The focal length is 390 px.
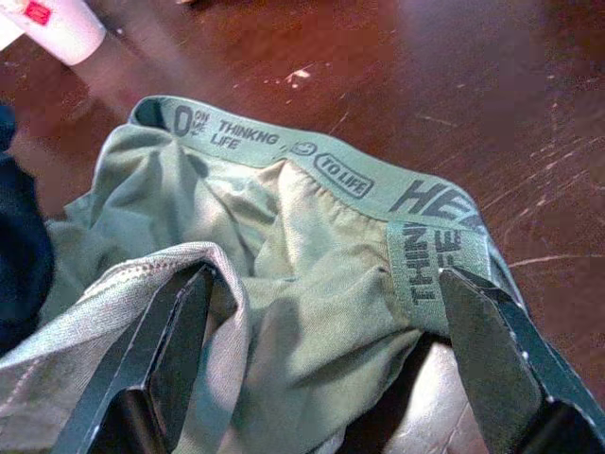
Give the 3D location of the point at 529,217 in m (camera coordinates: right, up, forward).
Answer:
(0.087, 0.003, 0.149)

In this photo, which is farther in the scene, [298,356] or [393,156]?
[393,156]

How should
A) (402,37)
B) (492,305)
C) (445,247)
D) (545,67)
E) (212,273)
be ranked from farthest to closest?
(402,37) → (545,67) → (445,247) → (212,273) → (492,305)

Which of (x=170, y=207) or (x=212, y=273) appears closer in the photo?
(x=212, y=273)

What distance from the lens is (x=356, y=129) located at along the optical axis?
0.21 metres

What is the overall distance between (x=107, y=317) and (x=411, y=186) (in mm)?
127

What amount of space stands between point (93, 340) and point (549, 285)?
144 mm

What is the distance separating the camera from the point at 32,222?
142 millimetres

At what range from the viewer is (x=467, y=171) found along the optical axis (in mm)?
170

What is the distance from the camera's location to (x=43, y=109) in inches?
16.41

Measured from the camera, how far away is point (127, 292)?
97mm

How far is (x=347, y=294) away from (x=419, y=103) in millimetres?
117

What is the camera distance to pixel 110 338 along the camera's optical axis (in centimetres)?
9.5

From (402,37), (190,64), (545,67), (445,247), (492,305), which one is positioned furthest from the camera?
(190,64)

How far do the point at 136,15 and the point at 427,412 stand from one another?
0.47m

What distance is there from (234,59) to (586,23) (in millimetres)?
226

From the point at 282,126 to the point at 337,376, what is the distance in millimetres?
162

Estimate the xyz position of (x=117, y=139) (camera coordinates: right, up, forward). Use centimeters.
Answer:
(-11.0, 5.0, 22.5)

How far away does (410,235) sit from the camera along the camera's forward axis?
0.445ft

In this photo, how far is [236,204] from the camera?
20.8 centimetres

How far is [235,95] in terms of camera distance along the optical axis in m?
0.28

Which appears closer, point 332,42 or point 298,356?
point 298,356

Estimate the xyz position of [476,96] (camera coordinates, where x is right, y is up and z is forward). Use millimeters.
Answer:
(83, 63, 187)
